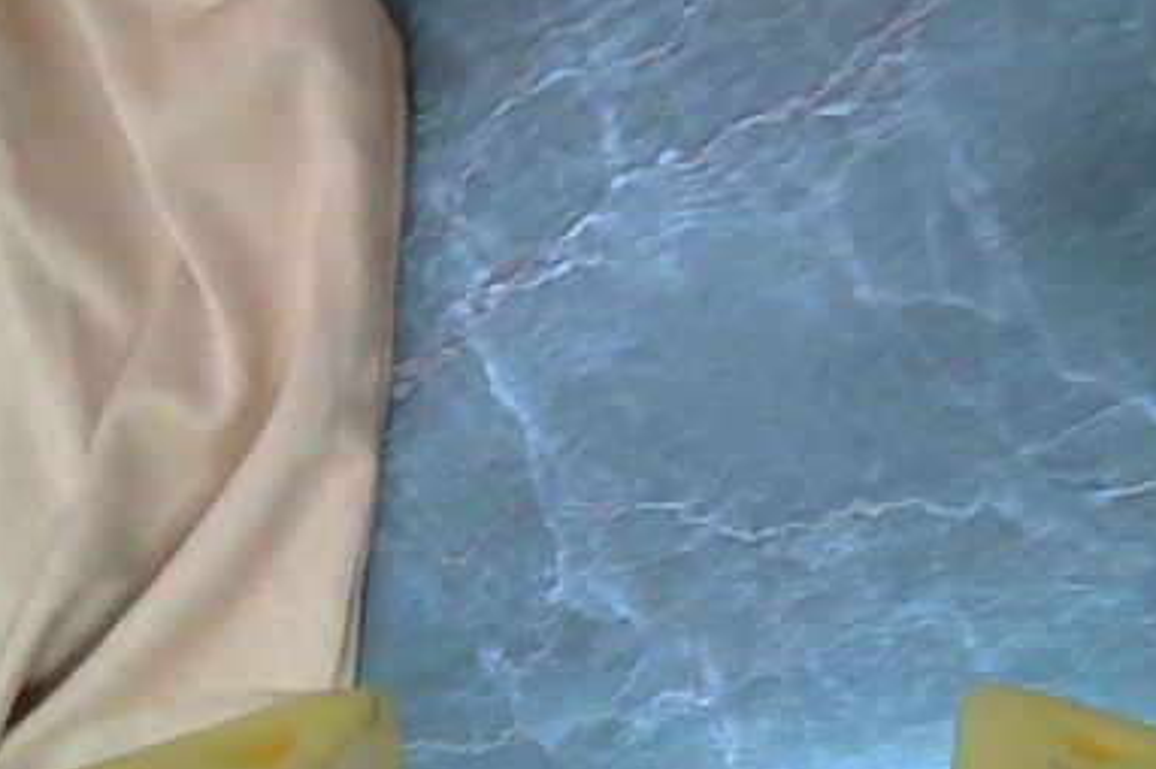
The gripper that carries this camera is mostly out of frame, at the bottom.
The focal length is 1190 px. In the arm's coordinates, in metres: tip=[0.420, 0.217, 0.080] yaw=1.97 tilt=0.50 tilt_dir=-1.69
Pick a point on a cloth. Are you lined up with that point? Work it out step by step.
Cloth: pixel (49, 95)
Spot straight below the gripper: (882, 495)
Offset right in the image ≈ -0.122 m
Offset up in the image ≈ 0.047 m
Image right, in the arm's axes = (cos(yaw), sin(yaw)) = (cos(1.97), sin(1.97)) = (-0.389, 0.921)
Image up, in the arm's axes = (-sin(yaw), cos(yaw)) = (-0.921, -0.389)
Move = offset right · image right + offset up · image up = -0.122 · (-0.389, 0.921) + 0.047 · (-0.921, -0.389) = (0.004, -0.131) m
Target = tip + move = (0.420, 0.217) + (0.004, -0.131) = (0.424, 0.086) m
Length of the move = √(0.004² + (-0.131)²) = 0.131 m
Lined up (within 0.02 m)? 0.131 ≥ 0.02, so no
